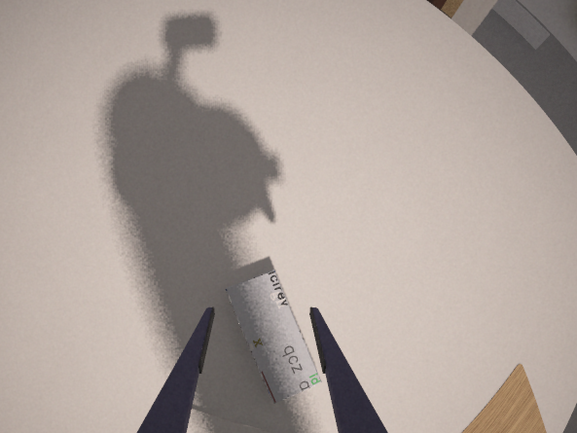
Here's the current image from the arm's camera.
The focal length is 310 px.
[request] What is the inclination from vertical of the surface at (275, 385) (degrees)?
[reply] 90
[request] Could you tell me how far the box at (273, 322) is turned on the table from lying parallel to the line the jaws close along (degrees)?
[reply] 68
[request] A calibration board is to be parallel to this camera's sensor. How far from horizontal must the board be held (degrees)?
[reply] 21
